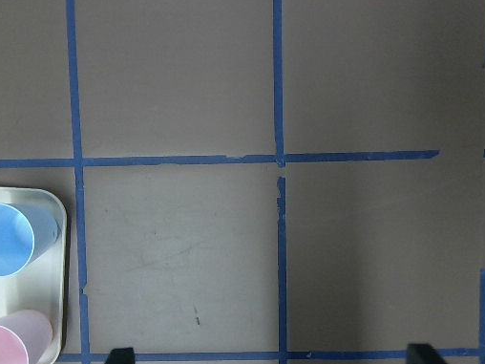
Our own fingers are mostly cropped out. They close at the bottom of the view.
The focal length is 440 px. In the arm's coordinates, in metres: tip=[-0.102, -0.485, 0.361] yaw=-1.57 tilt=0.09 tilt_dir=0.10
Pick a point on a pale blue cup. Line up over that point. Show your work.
Pale blue cup: at (3, 237)
Where the gripper would land: (249, 236)
Offset right in the picture ≈ -0.280 m
Offset up in the picture ≈ 0.009 m
Picture right, in the arm's axes = (cos(yaw), sin(yaw)) = (cos(-1.57), sin(-1.57)) = (0.001, -1.000)
Picture up, in the arm's axes = (-sin(yaw), cos(yaw)) = (1.000, 0.001)
Move = offset right * picture right + offset up * picture up = -0.280 * (0.001, -1.000) + 0.009 * (1.000, 0.001) = (0.009, 0.280) m
Goal = tip + move = (-0.102, -0.485) + (0.009, 0.280) = (-0.093, -0.205) m
Distance to move = sqrt(0.009^2 + 0.280^2) = 0.280 m
Lined up already (within 0.02 m)? 0.280 >= 0.02, so no
